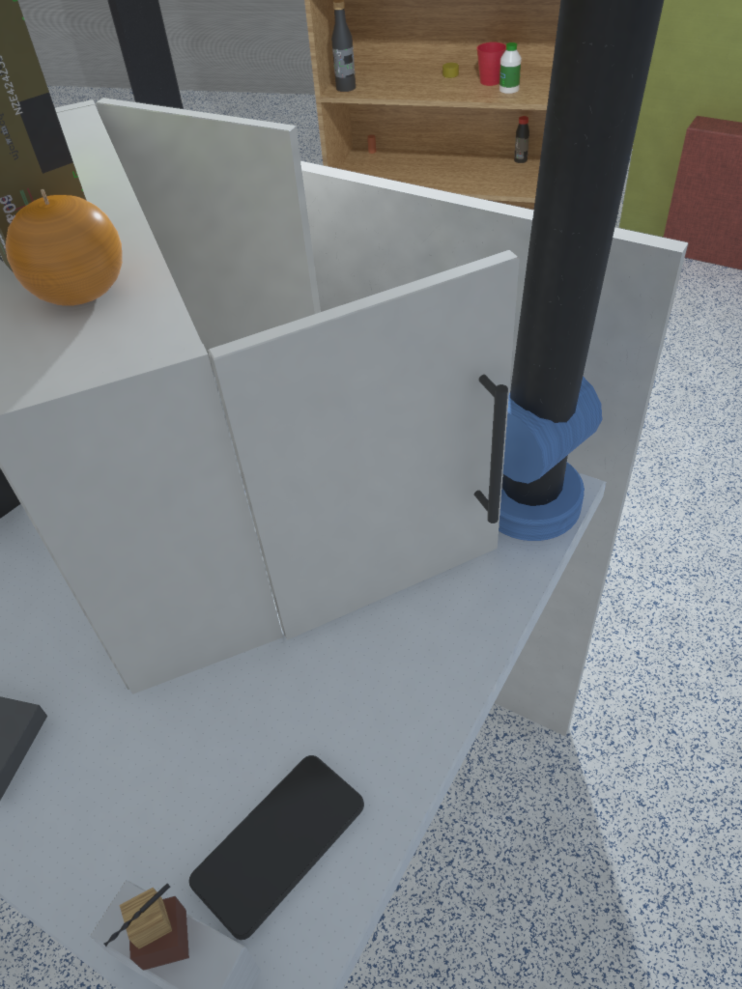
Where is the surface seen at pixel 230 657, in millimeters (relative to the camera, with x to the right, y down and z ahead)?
(-143, 166, 822)

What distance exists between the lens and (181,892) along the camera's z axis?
2.201ft

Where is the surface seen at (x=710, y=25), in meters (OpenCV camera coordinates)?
(0.964, -1.332, 2.289)

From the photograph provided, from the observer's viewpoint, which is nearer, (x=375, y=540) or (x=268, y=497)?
(x=268, y=497)

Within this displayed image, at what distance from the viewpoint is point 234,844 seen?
2.252ft

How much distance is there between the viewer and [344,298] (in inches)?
42.97

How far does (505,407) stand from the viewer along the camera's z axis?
26.90 inches

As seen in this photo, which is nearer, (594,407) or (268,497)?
(268,497)

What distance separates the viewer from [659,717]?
159.2 cm

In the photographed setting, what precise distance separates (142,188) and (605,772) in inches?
50.13

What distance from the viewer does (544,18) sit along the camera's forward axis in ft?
7.659

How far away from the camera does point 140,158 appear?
0.928 metres

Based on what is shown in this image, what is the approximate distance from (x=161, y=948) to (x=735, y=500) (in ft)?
5.798

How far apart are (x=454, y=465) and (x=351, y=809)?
0.323 metres

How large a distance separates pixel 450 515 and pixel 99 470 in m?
0.355

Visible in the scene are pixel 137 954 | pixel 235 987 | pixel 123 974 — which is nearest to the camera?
pixel 137 954

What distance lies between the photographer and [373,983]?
1.313 m
